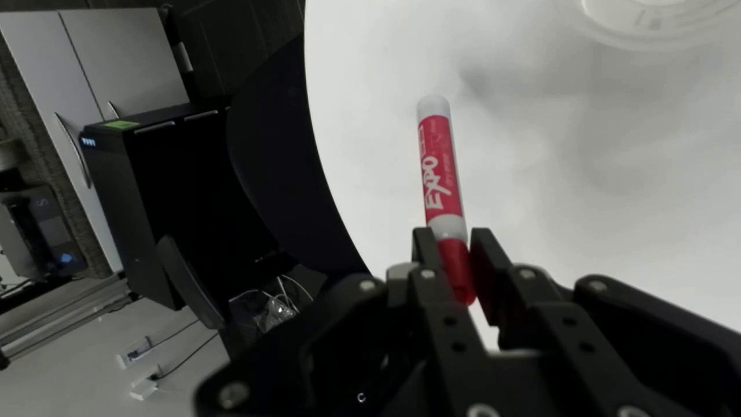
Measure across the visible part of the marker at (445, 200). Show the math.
Actual span: about 1.6 cm
Endpoints: (423, 204), (461, 199)
Span in pixels = sqrt((461 - 423)^2 + (204 - 199)^2) = 38 px
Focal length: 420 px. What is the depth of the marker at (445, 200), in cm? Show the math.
Distance = focal length * actual span / span in pixels = 420 * 1.6 / 38 = 17.7 cm
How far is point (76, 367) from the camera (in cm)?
139.8
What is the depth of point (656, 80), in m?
0.252
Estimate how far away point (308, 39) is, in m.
0.369
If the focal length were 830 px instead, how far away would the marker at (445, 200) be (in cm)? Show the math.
Distance = focal length * actual span / span in pixels = 830 * 1.6 / 38 = 34.9 cm
